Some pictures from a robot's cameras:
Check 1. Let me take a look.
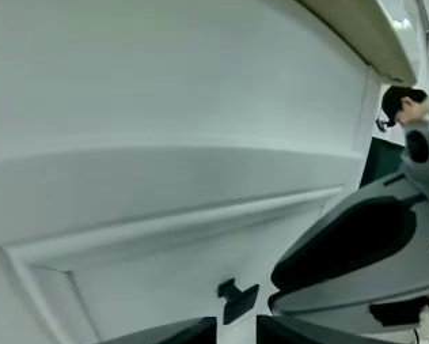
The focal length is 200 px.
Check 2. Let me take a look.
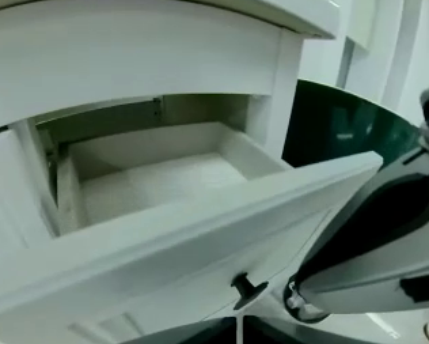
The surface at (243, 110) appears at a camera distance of 32.3 centimetres.
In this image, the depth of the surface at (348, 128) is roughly 36.2 centimetres.
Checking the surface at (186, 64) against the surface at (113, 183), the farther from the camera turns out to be the surface at (113, 183).
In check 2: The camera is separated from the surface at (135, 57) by 17.4 centimetres.
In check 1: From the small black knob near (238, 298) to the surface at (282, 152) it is 10.9 centimetres.
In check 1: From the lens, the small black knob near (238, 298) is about 13.1 centimetres away.
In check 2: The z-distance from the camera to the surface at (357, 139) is 35.5 centimetres.
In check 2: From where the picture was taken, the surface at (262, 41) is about 23.3 centimetres away.
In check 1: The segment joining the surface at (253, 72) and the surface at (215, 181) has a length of 5.7 centimetres.
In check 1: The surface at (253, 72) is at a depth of 10.0 centimetres.
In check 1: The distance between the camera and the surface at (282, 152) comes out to 12.0 centimetres.
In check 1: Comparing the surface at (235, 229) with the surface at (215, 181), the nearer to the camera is the surface at (215, 181).
